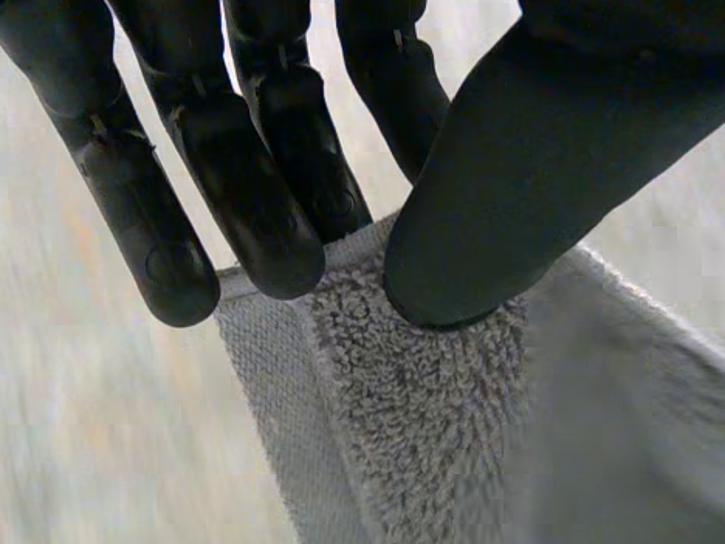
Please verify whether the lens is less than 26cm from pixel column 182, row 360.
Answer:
no
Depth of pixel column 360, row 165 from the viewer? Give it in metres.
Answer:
0.655m
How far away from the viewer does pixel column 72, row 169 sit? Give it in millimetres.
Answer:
599mm
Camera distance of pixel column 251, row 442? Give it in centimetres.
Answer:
54.7cm
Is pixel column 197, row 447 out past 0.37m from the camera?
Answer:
yes
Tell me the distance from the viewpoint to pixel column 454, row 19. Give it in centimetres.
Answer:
69.8cm
